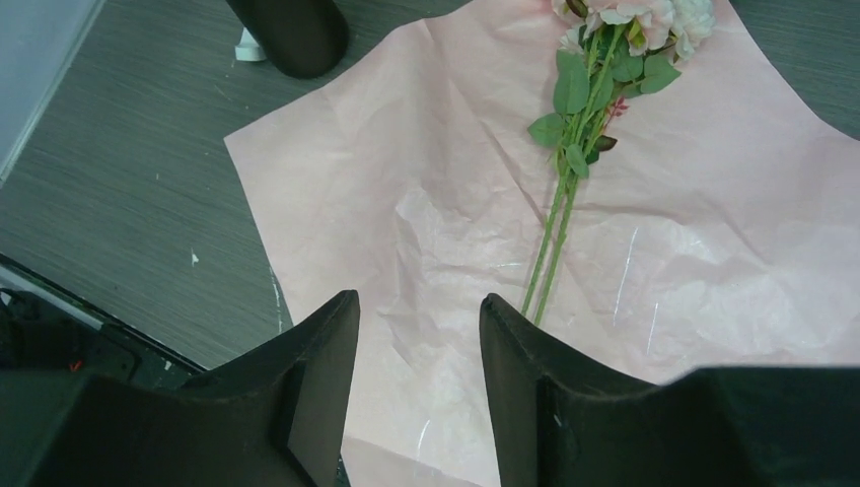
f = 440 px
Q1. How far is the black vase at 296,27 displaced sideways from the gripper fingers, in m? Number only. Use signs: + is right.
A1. -0.124

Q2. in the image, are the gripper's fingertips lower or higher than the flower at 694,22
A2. lower

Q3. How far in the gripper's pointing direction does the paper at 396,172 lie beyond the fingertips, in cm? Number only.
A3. 27.3

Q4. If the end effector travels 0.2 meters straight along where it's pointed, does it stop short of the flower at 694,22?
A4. yes

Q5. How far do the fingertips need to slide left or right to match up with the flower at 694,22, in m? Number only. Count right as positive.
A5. 0.240

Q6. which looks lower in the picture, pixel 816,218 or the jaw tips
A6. the jaw tips

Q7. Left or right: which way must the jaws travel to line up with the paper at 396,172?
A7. left

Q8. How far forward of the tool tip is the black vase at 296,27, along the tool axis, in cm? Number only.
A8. 36.9

